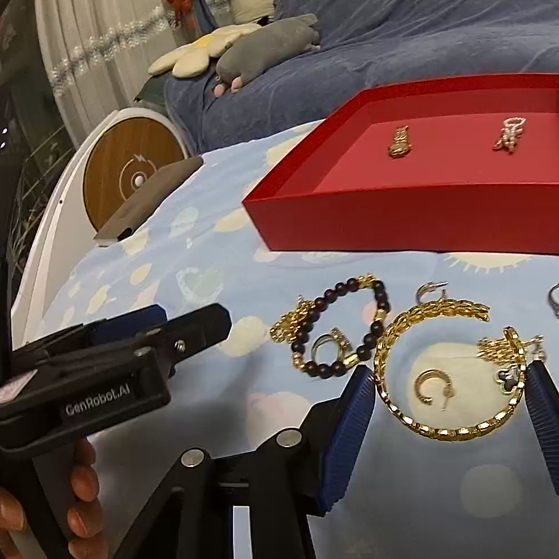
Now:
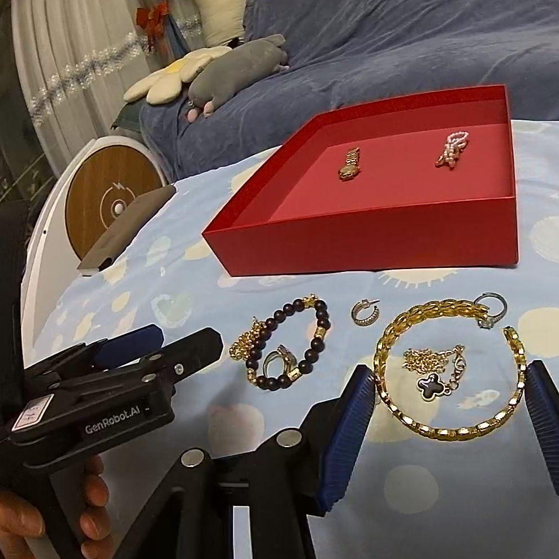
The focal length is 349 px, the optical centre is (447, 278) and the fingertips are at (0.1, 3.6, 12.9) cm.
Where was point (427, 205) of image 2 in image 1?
[494, 185]
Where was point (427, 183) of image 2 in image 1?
[488, 164]
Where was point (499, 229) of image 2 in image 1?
out of view
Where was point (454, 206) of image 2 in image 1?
[525, 188]
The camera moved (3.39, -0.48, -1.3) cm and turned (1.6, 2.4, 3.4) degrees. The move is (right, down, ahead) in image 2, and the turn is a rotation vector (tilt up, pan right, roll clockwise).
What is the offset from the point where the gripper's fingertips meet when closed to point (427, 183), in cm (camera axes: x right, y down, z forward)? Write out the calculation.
Match in image 1: (488, 164)
Lens distortion: small
Without the rotation = (488, 164) rotated by (-1.6, -2.4, -3.4) degrees = (467, 173)
Shift in x = 467 - 427 = 40 px
Pixels from centre = 467 - 447 = 20 px
Depth = (focal length * move right - pixels from centre * move ahead) / shift = (349 * 3.39 - 20 * (-1.3)) / 40 = (1183.11 - (-26)) / 40 = 1209.11 / 40 = 30.2 cm
Right of the camera ~ -1.7 cm
Down from the camera ~ -8.5 cm
From the fingertips = (right, down, depth) - fingertips = (-1.7, -8.5, 30.2) - (0.1, 3.6, 12.9) = (-1.8, -12.1, 17.3) cm
Between the fingers? no
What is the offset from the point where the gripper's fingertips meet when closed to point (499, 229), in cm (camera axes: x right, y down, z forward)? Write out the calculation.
Match in image 1: out of view, so can't triangulate
Depth ~ 19.6 cm
Right of the camera = (x - centre x) * depth / focal length = (499 - 447) * 19.6 / 349 = 2.9 cm
Down from the camera = (y - centre y) * depth / focal length = (229 - 278) * 19.6 / 349 = -2.8 cm
From the fingertips = (right, down, depth) - fingertips = (2.9, -2.8, 19.6) - (0.1, 3.6, 12.9) = (2.8, -6.4, 6.7) cm
Between the fingers? no
